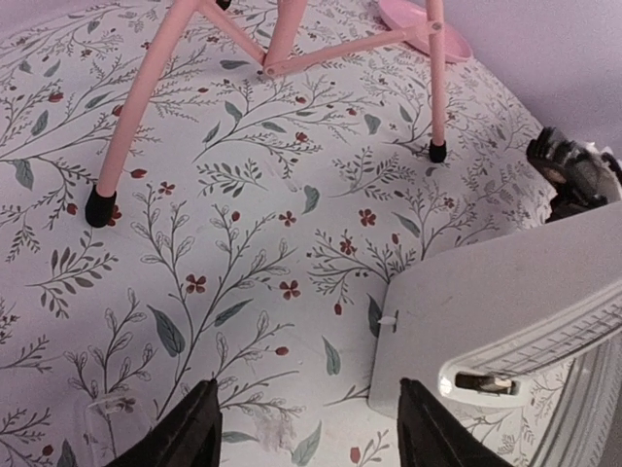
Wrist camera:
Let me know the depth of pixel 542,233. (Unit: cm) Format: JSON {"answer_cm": 14.7}
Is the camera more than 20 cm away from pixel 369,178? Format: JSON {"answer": true}
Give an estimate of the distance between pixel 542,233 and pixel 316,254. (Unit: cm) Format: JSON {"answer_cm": 15.2}
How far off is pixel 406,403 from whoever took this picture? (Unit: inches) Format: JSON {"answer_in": 3.4}
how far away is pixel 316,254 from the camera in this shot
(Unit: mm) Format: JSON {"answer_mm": 239}
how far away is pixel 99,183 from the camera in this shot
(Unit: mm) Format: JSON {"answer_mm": 176}
